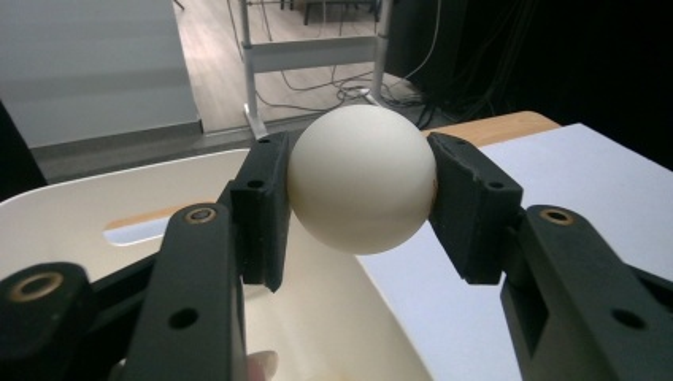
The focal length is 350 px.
the cream-white ball at pixel (361, 178) camera depth ... 9.5 centimeters.
farthest of the surface at (559, 69) and the surface at (130, 235) ... The surface at (559, 69).
farther from lens, the surface at (89, 123) or the surface at (570, 234) ... The surface at (89, 123).
